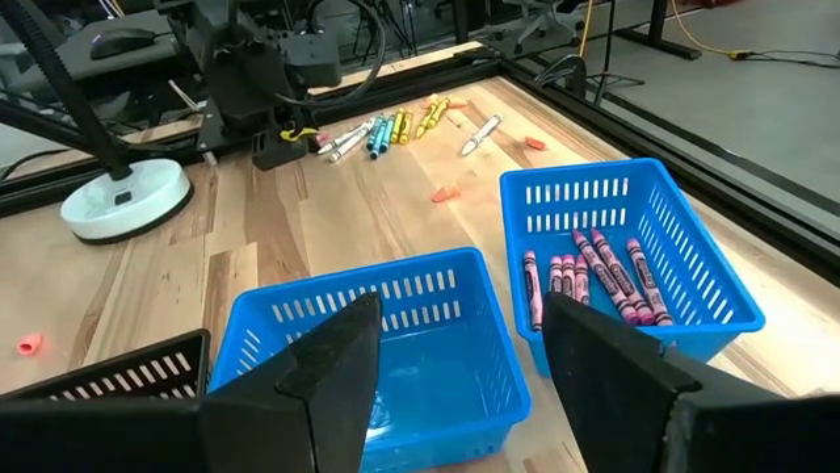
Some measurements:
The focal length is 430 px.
Should the end effector go left or right so it's aligned with the pink crayon seen at (x=620, y=300)?
right
How much more forward travel do the fingers need to be level with the pink crayon seen at (x=620, y=300)?
14.9 cm
Looking at this frame, how far are the fingertips from the blue basket seen at (x=453, y=400)?
15.8 cm
